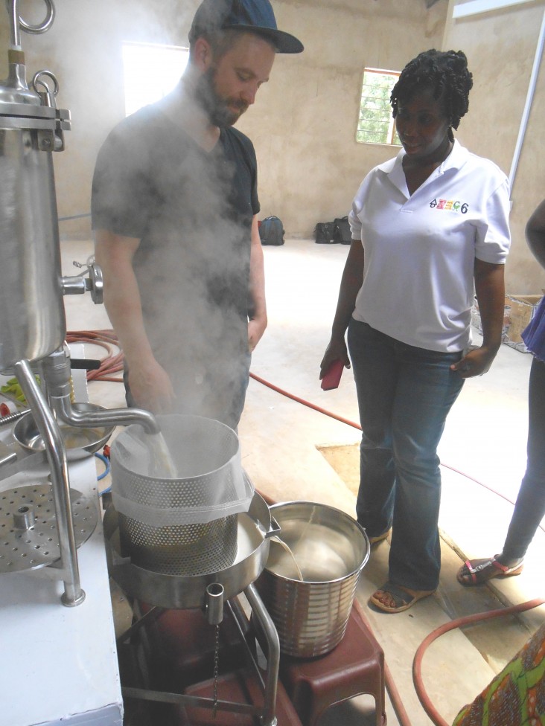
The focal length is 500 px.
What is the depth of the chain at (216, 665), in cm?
97.3
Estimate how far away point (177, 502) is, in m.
0.76
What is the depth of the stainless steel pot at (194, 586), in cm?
76.8
